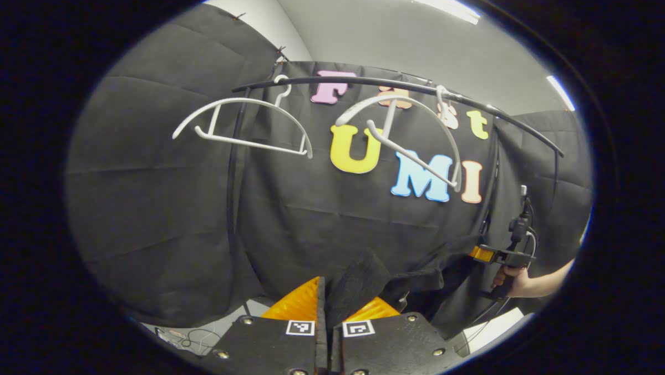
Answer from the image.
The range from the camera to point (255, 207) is 40.6 inches.
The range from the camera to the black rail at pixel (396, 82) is 10.3 inches.
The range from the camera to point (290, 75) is 41.4 inches.
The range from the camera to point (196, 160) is 25.1 inches.
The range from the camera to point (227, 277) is 34.7 inches.
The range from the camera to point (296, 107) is 40.5 inches.
